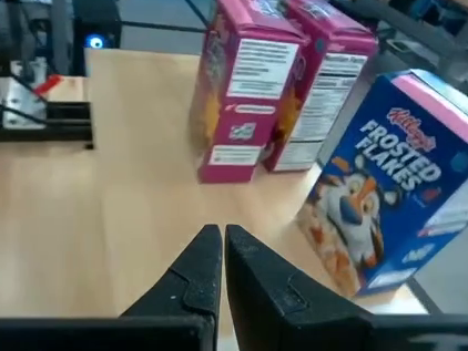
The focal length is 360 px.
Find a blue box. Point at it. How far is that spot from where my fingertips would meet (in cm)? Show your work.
Where the fingertips would meet: at (229, 242), depth ≈ 10.9 cm
Blue box: at (414, 191), depth ≈ 17.9 cm
Ahead = object depth - fingertip depth = 17.9 - 10.9 = 7.0 cm
Right of the fingertips ≈ 10.0 cm
Down from the fingertips ≈ -1.4 cm
Total distance = sqrt(ahead^2 + right^2 + down^2) = sqrt(7.0^2 + 10.0^2 + (-1.4)^2) = 12.3 cm
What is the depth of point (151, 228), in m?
0.24
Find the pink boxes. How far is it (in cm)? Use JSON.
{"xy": [247, 80], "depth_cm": 23.6}
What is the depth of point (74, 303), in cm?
34.3
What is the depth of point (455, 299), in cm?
154.2
